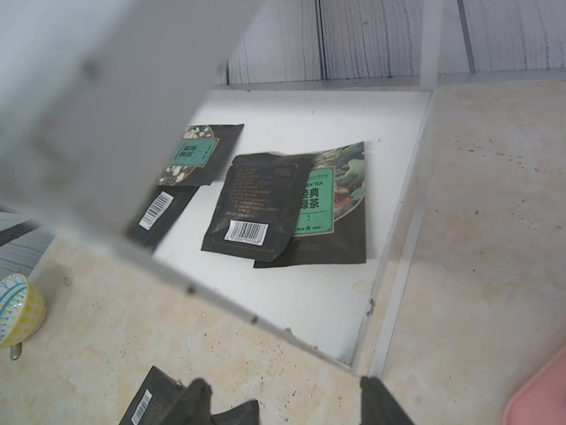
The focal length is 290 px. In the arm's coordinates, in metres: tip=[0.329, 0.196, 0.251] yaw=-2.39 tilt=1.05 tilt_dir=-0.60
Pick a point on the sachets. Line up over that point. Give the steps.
Sachets: at (259, 205)
Going straight down, the gripper lands at: (374, 402)
Gap right in the image: about -0.051 m
Gap up in the image: about 0.119 m
Image right, in the arm's axes = (cos(yaw), sin(yaw)) = (cos(-2.39), sin(-2.39)) = (-0.731, -0.683)
Image up, in the arm's axes = (-sin(yaw), cos(yaw)) = (0.683, -0.731)
Move = gap right * image right + gap up * image up = -0.051 * (-0.731, -0.683) + 0.119 * (0.683, -0.731) = (0.119, -0.052) m
Goal = tip + move = (0.329, 0.196) + (0.119, -0.052) = (0.448, 0.144) m
Length of the move = sqrt(0.119^2 + (-0.052)^2) = 0.130 m
Lined up before the move (within 0.02 m)? 0.130 >= 0.02, so no
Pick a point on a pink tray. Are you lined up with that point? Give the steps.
Pink tray: at (545, 392)
Going straight down, the gripper lands at: (374, 402)
Gap right in the image: about 0.141 m
Gap up in the image: about 0.008 m
Image right, in the arm's axes = (cos(yaw), sin(yaw)) = (cos(-2.39), sin(-2.39)) = (-0.731, -0.683)
Image up, in the arm's axes = (-sin(yaw), cos(yaw)) = (0.683, -0.731)
Move = gap right * image right + gap up * image up = 0.141 * (-0.731, -0.683) + 0.008 * (0.683, -0.731) = (-0.098, -0.102) m
Goal = tip + move = (0.329, 0.196) + (-0.098, -0.102) = (0.231, 0.094) m
Length of the move = sqrt((-0.098)^2 + (-0.102)^2) = 0.141 m
Lined up (within 0.02 m)? 0.141 >= 0.02, so no
